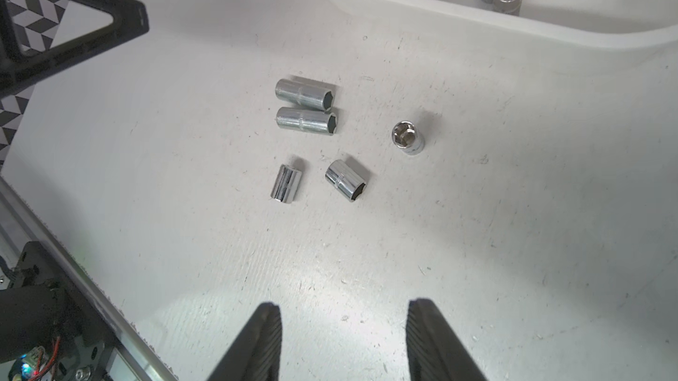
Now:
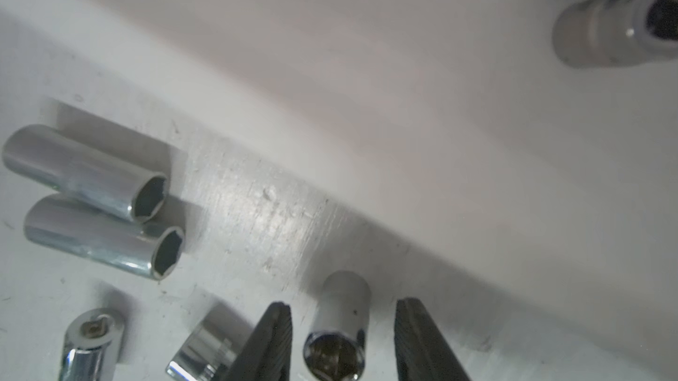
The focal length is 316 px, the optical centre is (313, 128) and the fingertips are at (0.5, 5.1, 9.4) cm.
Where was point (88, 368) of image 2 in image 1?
[291, 180]
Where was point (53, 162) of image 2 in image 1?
[293, 88]
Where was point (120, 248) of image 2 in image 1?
[314, 119]
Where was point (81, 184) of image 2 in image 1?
[302, 95]
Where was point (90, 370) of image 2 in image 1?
[292, 181]
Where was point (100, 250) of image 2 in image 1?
[306, 119]
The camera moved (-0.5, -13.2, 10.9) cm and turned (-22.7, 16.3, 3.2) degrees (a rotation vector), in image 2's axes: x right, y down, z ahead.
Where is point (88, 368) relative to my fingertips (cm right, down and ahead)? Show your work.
Match in image 1: (291, 180)
Lens distortion: small
Corrected for the turn = (291, 180) rotated by (22.7, -16.3, -3.2) degrees = (194, 55)
Shift in y = 55 - 368 = -313 px
Pixels from centre = 55 - 128 = -73 px
Depth = (focal length * move down - pixels from centre * move ahead) / shift = (316 * (-13.2) - (-73) * 10.9) / (-313) = (-4171.2 - (-795.7)) / (-313) = -3375.5 / (-313) = 10.8 cm
Right of the camera: about -7.8 cm
Down from the camera: about 7.7 cm
From the fingertips = (right, down, depth) - fingertips = (-7.8, 7.7, 10.8) - (0.5, 5.1, 9.4) = (-8.3, 2.6, 1.4) cm
Would the fingertips close on that exact spot? no
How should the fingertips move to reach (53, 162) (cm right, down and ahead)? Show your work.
Match in image 1: (293, 88)
Lens distortion: small
Corrected for the turn = (293, 88) rotated by (22.7, -16.3, -3.2) degrees = (180, -58)
Shift in y = -58 - 162 = -220 px
Pixels from centre = -58 - 128 = -186 px
Depth = (focal length * move down - pixels from centre * move ahead) / shift = (316 * (-13.2) - (-186) * 10.9) / (-220) = (-4171.2 - (-2027.4)) / (-220) = -2143.8 / (-220) = 9.7 cm
Right of the camera = (x - centre x) * depth / focal length = (53 - 313) * 9.7 / 316 = -8.0 cm
Down from the camera = (y - centre y) * depth / focal length = (162 - 128) * 9.7 / 316 = 1.0 cm
From the fingertips = (right, down, depth) - fingertips = (-8.0, 1.0, 9.7) - (0.5, 5.1, 9.4) = (-8.5, -4.1, 0.3) cm
Would the fingertips close on that exact spot? no
